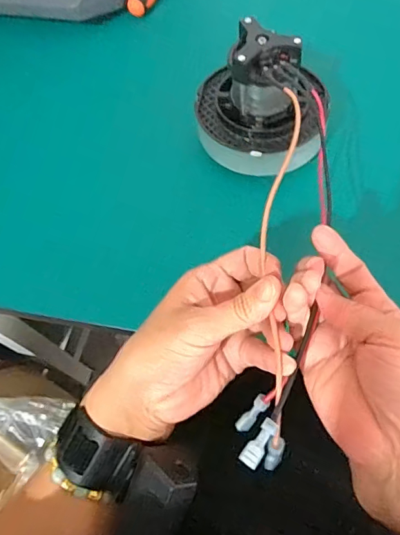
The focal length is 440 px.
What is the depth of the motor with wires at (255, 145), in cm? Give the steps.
Edges: (255, 19), (269, 472)
Real span ≈ 32.5 cm
Span in the image = √((269 − 255)² + (472 − 19)²) = 453 px
Depth = focal length × real span / span in the image = 440 × 32.5 / 453 = 31.6 cm
